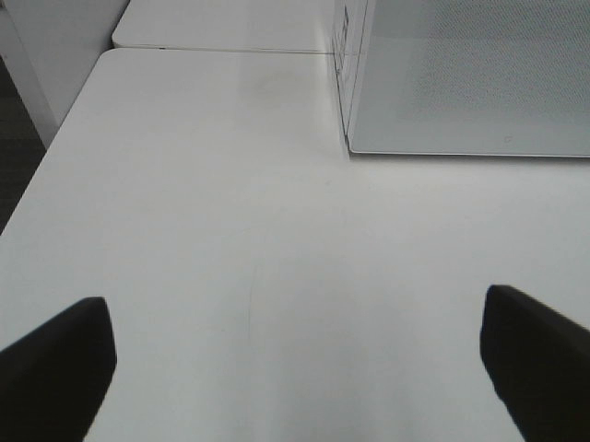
Taking depth into account, what's the distance between the point at (405, 112) and the point at (71, 233)?
[A] 35.9 cm [B] 24.4 cm
A
How much distance separates the camera from the point at (71, 233)?
[A] 44.9 cm [B] 20.9 cm
A
What is the range offset of the point at (405, 112) behind the point at (168, 283)?
[A] 6.9 cm [B] 14.7 cm
A
Measure the straight-line distance from the point at (488, 129) to the point at (168, 283).
[A] 8.5 cm [B] 37.4 cm [C] 4.1 cm [D] 17.8 cm
B
